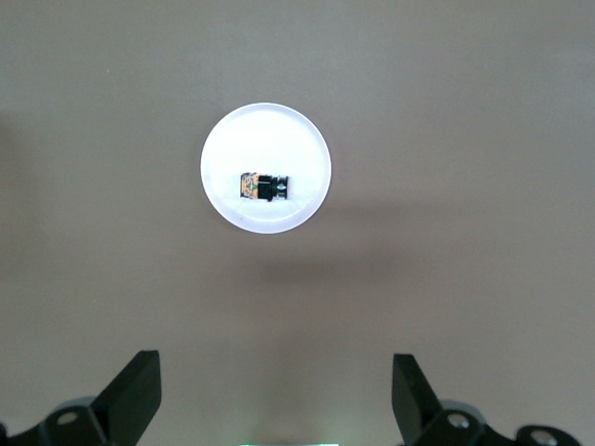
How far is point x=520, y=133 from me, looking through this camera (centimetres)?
56.6 centimetres
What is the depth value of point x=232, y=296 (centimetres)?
62.4 centimetres
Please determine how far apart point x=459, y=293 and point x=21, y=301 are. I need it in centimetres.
69.0 centimetres
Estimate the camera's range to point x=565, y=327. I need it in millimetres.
627 millimetres
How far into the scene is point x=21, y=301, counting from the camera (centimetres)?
63.2 centimetres
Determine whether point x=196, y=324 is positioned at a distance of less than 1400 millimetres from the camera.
yes
